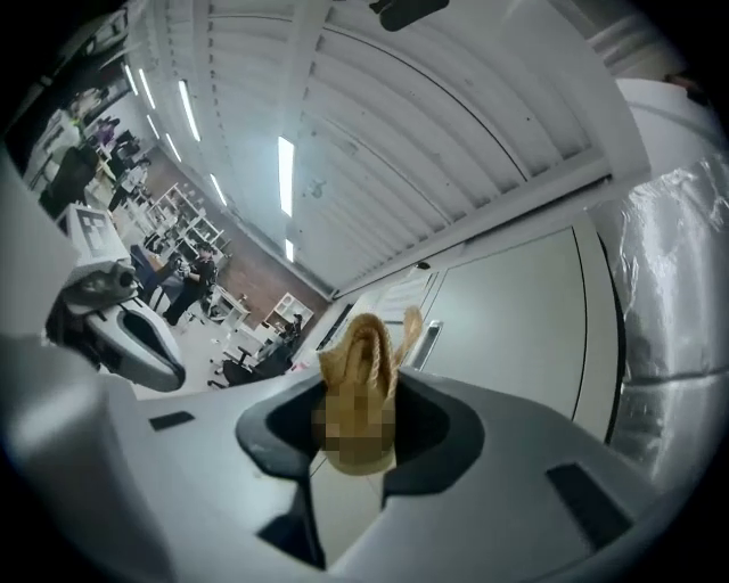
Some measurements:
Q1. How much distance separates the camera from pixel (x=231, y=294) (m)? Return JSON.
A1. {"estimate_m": 4.476}

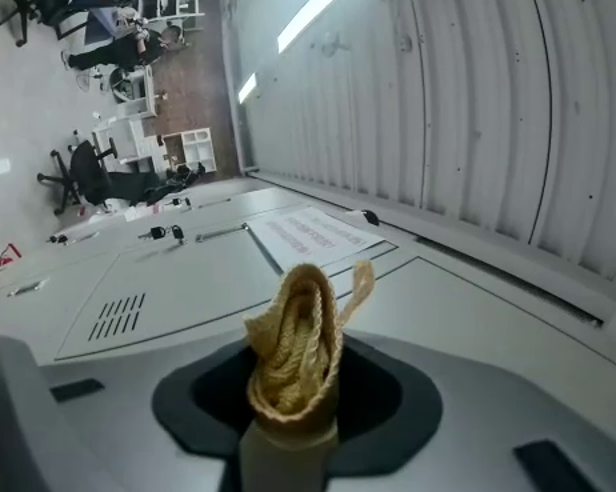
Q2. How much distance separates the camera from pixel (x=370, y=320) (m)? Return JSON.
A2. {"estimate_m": 0.160}

